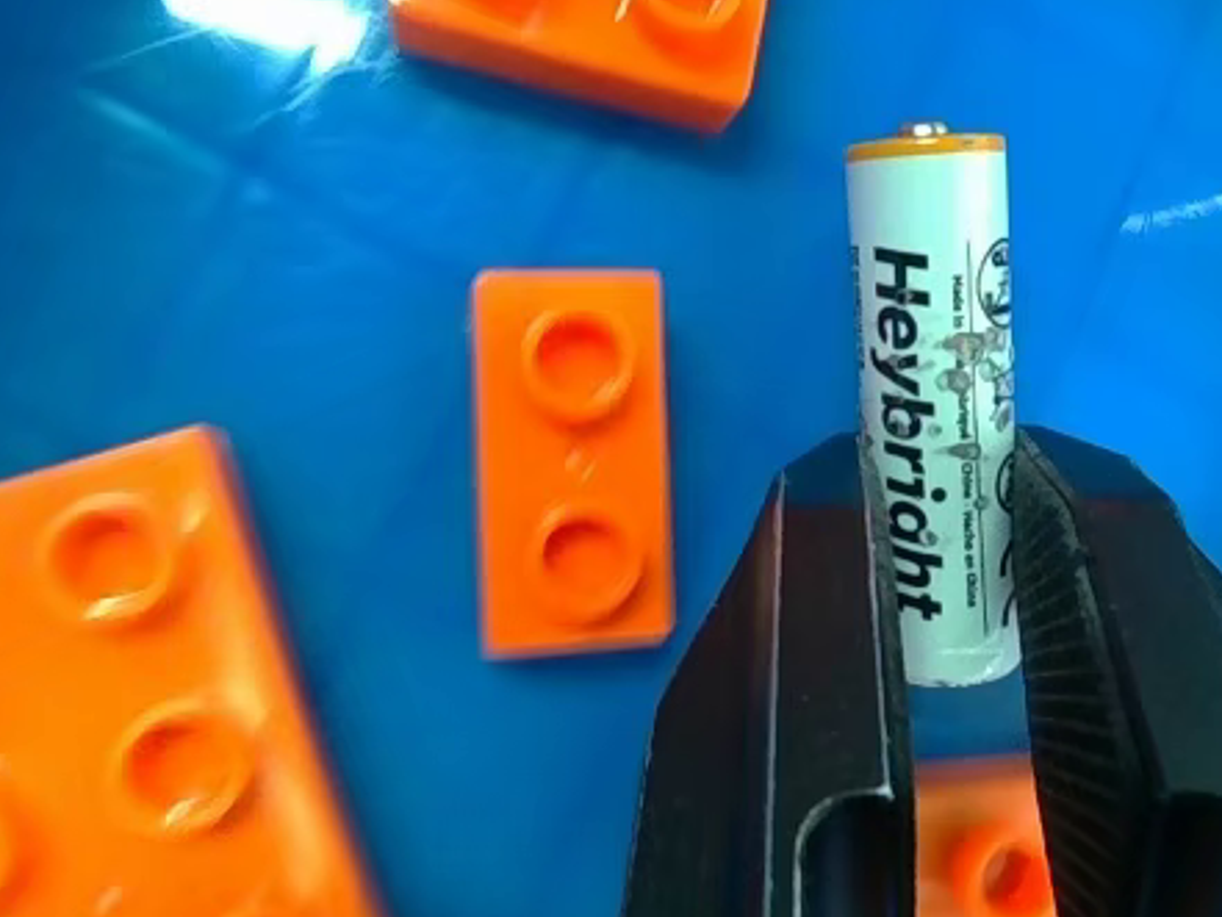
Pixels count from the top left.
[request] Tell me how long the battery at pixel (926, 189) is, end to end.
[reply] Somewhere around 5cm.
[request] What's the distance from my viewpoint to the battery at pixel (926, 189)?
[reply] It's roughly 9cm from the lens.
